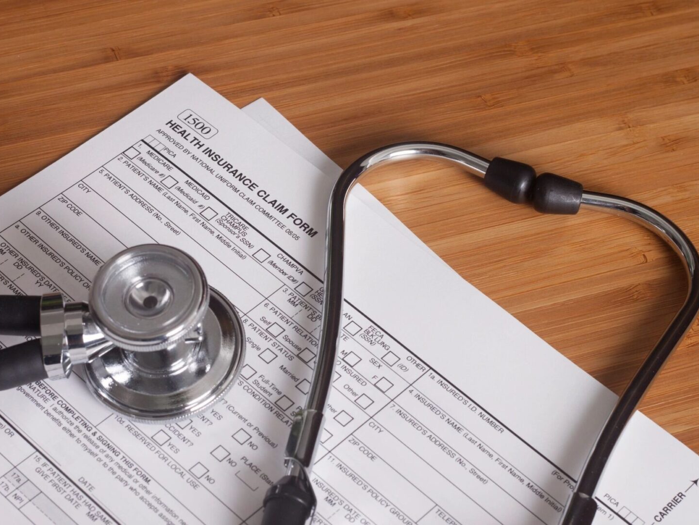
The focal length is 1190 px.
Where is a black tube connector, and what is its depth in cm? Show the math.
Position in the image: (533, 186)
Edge pixels: (486, 171), (580, 202)
Size in pixels = √((580 - 486)² + (202 - 171)²) = 99 px
True size ≈ 3.3 cm
Depth = focal length · true size / size in pixels = 1190 · 3.3 / 99 = 39.7 cm
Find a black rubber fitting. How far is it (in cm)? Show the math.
Position in the image: (556, 194)
Edge pixels: (533, 190), (581, 200)
Size in pixels = √((581 - 533)² + (200 - 190)²) = 49 px
True size ≈ 1.7 cm
Depth = focal length · true size / size in pixels = 1190 · 1.7 / 49 = 41.3 cm
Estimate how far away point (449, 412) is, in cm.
36.7
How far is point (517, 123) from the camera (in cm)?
43.2
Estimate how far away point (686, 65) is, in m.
0.45
